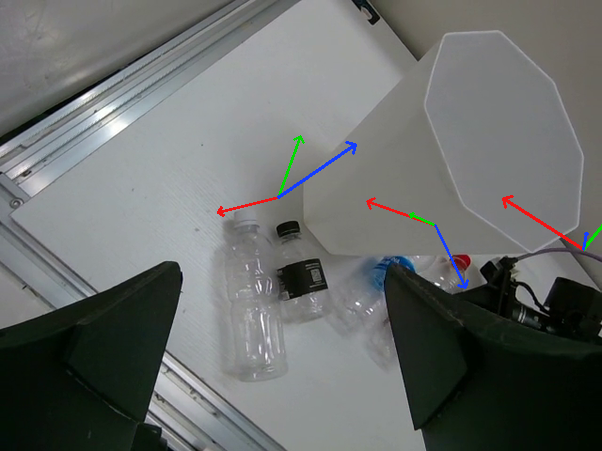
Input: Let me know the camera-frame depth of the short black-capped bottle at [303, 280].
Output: That's 0.468 m.
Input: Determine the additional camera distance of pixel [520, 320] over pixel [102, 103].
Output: My estimate is 0.081 m.
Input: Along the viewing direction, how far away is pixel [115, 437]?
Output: Looks like 0.099 m.
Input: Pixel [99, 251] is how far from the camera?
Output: About 0.428 m.
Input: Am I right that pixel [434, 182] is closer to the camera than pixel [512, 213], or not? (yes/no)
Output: yes
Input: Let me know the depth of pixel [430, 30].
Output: 0.689 m or so.
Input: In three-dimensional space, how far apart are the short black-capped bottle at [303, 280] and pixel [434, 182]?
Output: That's roughly 0.220 m.
